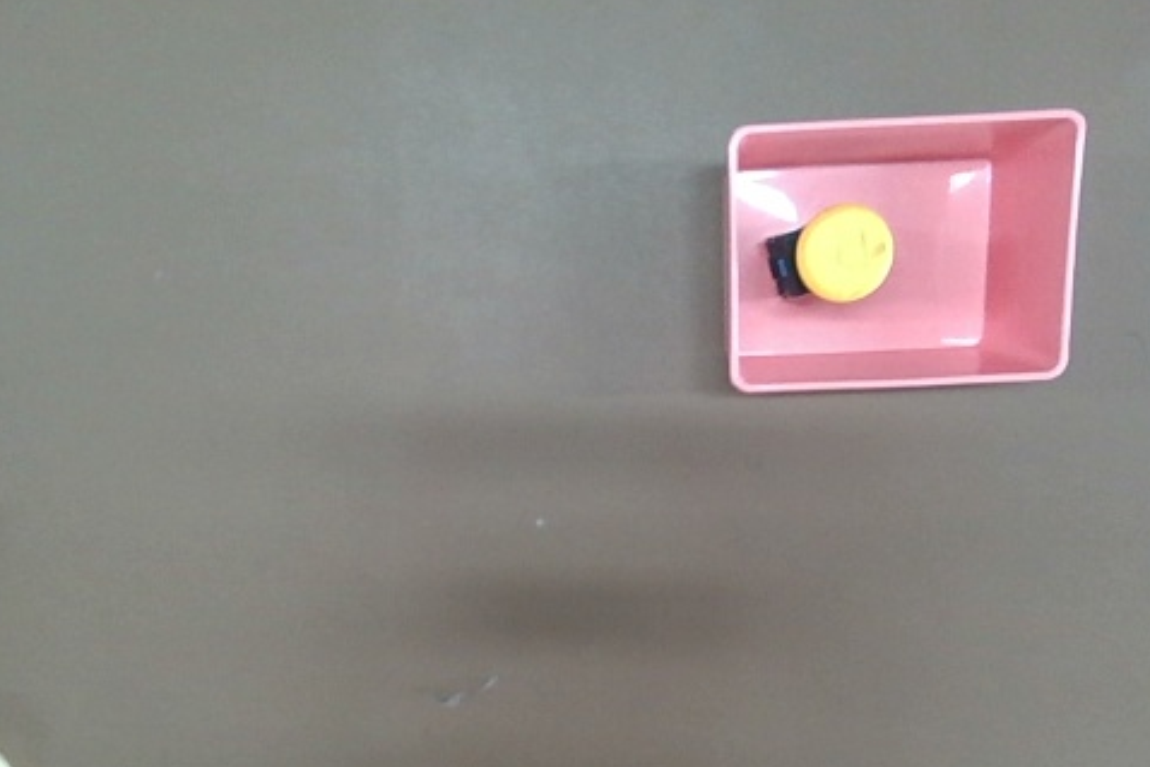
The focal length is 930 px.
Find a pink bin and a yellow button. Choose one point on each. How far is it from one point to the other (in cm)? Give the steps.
Pink bin: pixel (975, 191), depth ≈ 44.4 cm
Yellow button: pixel (848, 244), depth ≈ 37.5 cm
Difference in the image plane ≈ 9.5 cm
Depth difference = 44.4 - 37.5 = 6.9 cm
Total distance = √(difference in the image plane² + depth difference²) = √(9.5² + 6.9²) = 11.7 cm
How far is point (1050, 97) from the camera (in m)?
0.435
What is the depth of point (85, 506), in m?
0.493
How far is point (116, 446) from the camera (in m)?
0.485
